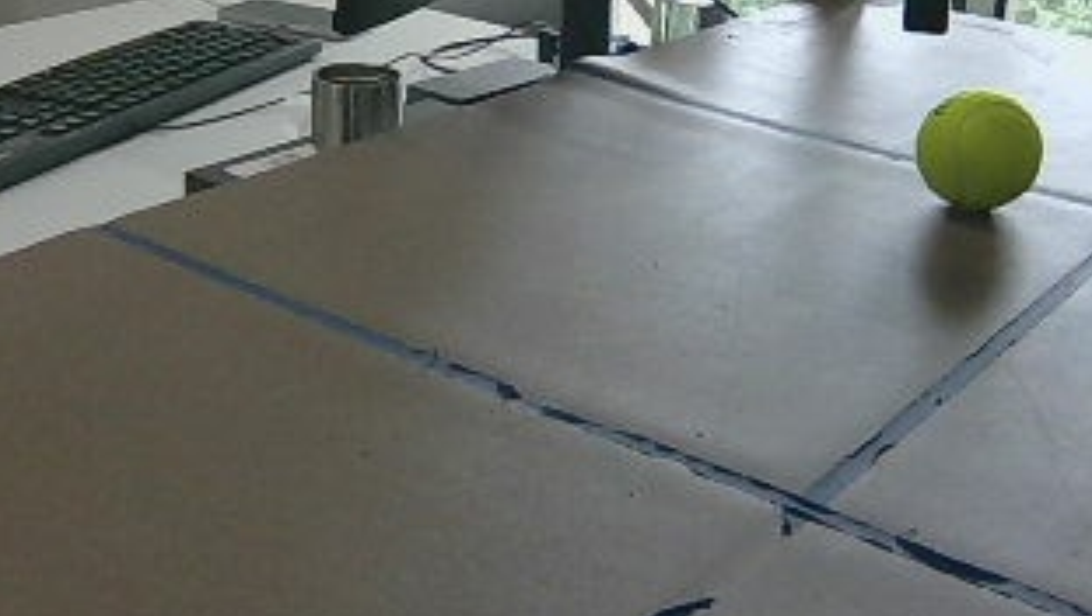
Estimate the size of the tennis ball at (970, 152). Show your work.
Real size ≈ 6.5 cm
Edge pixels: (918, 152), (1041, 152)
Size in the image = 1041 - 918 = 123 px
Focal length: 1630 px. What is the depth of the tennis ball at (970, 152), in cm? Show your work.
Depth = focal length * real size / size in the image = 1630 * 6.5 / 123 = 86.1 cm
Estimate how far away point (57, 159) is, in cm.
118.8
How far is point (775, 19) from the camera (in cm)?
133.0
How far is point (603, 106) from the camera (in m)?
1.063
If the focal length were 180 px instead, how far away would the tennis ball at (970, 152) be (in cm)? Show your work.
Depth = focal length * real size / size in the image = 180 * 6.5 / 123 = 9.5 cm
